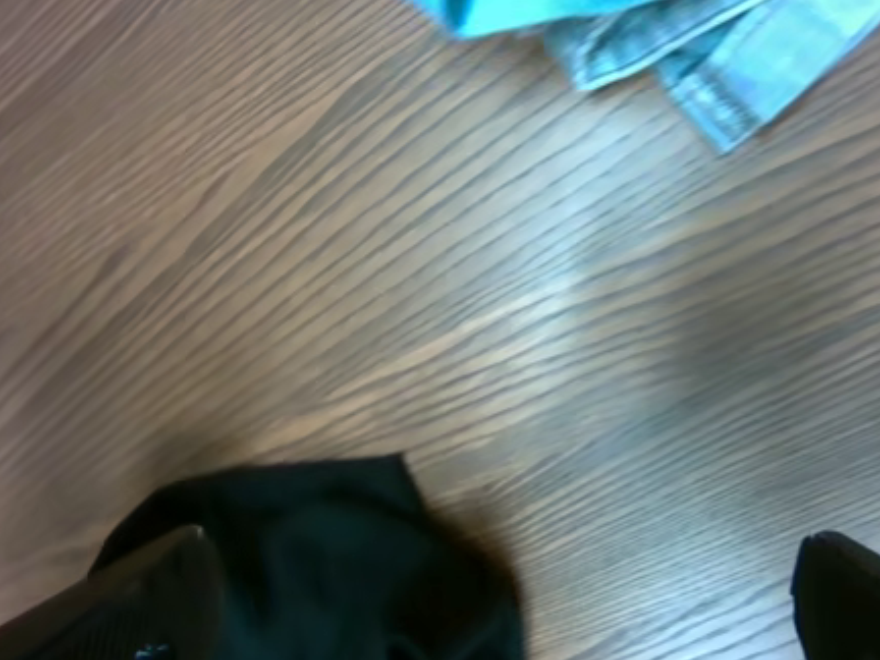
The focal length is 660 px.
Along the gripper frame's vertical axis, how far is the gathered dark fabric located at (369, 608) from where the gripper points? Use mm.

Down 160 millimetres.

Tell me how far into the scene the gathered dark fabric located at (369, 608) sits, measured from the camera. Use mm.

286 millimetres.

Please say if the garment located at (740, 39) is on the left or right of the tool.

Right.

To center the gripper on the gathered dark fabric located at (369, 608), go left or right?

Left.

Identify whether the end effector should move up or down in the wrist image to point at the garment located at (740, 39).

Up.

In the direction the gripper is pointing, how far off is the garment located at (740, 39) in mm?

181 millimetres.

